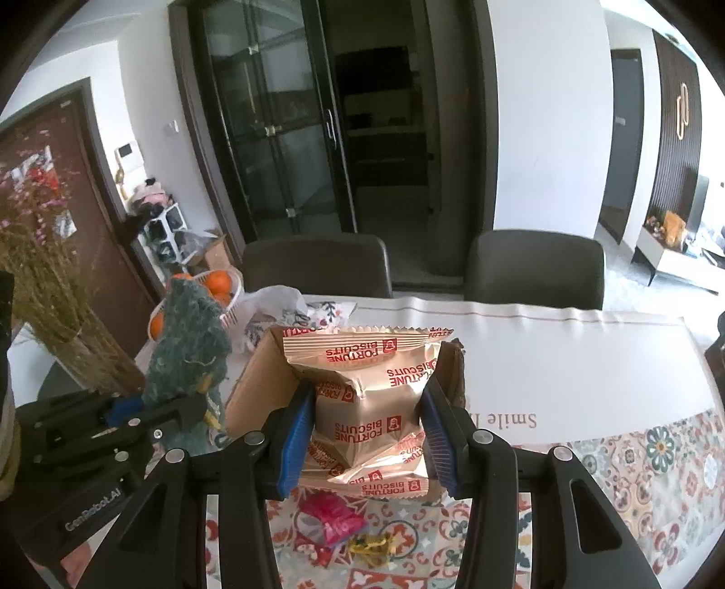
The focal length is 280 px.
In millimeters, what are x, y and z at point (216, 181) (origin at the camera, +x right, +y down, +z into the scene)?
(-890, -773, 1357)

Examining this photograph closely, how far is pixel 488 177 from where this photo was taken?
1058mm

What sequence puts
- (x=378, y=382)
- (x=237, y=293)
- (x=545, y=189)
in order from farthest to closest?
(x=545, y=189)
(x=237, y=293)
(x=378, y=382)

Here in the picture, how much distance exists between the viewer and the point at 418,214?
248.0 centimetres

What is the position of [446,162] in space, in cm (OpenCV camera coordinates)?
(41.5, -78.0, 127.1)

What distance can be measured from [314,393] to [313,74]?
1444mm

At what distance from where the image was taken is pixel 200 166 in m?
1.249

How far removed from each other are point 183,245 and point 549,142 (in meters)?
2.101

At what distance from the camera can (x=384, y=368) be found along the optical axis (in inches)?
3.81

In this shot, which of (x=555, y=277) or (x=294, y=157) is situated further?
(x=294, y=157)

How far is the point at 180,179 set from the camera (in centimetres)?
131.8

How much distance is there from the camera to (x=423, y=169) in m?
2.730

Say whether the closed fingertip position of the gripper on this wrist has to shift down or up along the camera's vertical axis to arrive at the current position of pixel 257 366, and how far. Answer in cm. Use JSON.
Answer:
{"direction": "down", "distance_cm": 2.9}

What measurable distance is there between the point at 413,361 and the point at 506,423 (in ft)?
1.119

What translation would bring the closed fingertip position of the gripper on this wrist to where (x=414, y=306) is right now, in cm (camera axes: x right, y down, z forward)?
(9.5, -4.7, 42.3)

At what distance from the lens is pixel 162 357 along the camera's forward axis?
11.7 centimetres

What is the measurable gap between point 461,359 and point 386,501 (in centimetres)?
20.8

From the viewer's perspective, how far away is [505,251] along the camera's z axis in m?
0.535

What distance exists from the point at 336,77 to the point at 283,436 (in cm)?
146.9

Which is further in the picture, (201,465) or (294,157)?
(294,157)

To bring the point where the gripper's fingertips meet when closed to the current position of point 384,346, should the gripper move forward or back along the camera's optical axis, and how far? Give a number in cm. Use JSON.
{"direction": "back", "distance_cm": 2.7}

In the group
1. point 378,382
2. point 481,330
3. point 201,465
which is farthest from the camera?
point 481,330

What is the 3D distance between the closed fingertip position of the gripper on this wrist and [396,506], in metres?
0.267

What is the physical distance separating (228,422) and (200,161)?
1.610 meters

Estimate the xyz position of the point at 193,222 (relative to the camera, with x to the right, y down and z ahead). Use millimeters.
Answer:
(-1153, -597, 1531)

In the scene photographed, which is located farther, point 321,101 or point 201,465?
point 321,101

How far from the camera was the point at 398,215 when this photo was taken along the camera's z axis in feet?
8.192
